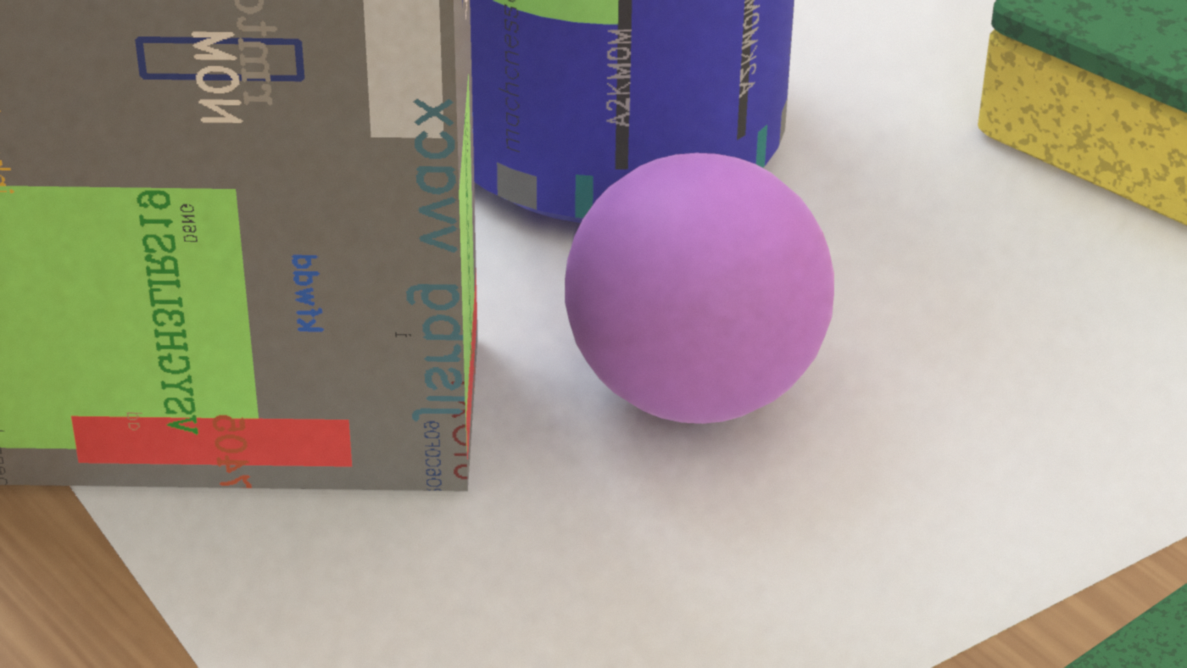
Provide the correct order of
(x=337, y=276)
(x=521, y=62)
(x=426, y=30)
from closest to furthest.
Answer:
1. (x=426, y=30)
2. (x=337, y=276)
3. (x=521, y=62)

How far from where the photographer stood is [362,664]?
40.6 cm

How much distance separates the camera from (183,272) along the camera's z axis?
40.4 centimetres

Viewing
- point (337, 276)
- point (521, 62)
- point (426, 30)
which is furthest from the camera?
point (521, 62)

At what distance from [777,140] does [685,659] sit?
127 mm

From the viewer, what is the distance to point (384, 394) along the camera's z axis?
0.420 metres

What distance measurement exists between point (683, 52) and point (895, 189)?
2.41 inches

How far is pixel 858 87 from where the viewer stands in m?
0.524

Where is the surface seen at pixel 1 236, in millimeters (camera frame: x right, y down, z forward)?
(-90, -15, 399)

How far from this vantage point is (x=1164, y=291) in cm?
47.6

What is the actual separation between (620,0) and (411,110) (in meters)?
0.078

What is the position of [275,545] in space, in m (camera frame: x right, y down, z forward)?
(-0.052, 0.034, 0.425)

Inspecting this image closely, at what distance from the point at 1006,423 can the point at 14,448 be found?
0.167m

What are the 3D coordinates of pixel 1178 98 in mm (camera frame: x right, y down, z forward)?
(106, -43, 474)

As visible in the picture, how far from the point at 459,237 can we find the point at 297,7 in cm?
4.7

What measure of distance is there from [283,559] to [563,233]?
96 mm

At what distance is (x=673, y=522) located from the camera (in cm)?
43.0

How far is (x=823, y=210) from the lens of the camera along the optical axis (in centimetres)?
49.3

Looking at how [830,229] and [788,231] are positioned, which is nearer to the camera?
[788,231]

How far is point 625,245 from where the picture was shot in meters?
0.422

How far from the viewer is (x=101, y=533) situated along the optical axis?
42.7cm

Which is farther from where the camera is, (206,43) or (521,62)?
(521,62)
